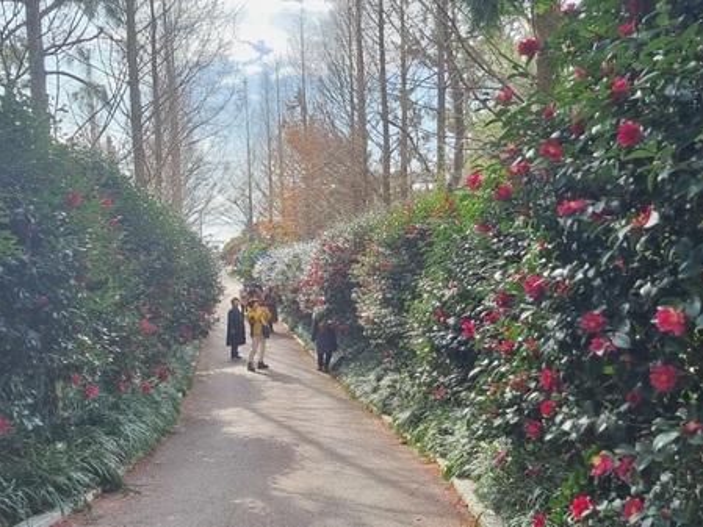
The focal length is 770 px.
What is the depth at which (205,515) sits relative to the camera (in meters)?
6.18

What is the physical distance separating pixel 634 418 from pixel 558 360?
518 mm

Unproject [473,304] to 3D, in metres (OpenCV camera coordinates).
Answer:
(1.01, 0.34, 6.32)

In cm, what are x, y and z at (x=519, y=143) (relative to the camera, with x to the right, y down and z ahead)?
(79, -56, 358)

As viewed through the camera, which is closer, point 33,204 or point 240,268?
point 33,204

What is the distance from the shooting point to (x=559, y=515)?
3.86 metres

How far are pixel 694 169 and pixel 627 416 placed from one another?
1.09m

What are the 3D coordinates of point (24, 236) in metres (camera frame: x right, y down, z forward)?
(-2.56, -0.21, 6.06)

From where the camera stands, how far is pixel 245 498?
6.68 m

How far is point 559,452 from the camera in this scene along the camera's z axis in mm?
4032

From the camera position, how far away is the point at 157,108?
60.2 feet

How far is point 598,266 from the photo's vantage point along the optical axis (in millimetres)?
2958

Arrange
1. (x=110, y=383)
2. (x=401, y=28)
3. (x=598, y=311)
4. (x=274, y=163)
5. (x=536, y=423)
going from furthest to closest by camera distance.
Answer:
1. (x=274, y=163)
2. (x=401, y=28)
3. (x=110, y=383)
4. (x=536, y=423)
5. (x=598, y=311)

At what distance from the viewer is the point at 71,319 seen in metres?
6.12

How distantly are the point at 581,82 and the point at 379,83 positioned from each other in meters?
15.6

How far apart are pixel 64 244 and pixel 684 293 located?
16.6ft

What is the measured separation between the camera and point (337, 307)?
1577cm

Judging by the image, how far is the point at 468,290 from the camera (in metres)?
6.72

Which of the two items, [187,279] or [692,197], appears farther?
[187,279]

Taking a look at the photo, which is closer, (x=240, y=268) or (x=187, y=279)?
(x=187, y=279)

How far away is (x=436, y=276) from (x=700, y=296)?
543cm

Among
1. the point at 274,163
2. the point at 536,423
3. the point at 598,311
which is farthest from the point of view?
the point at 274,163

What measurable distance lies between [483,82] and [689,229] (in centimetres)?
1101
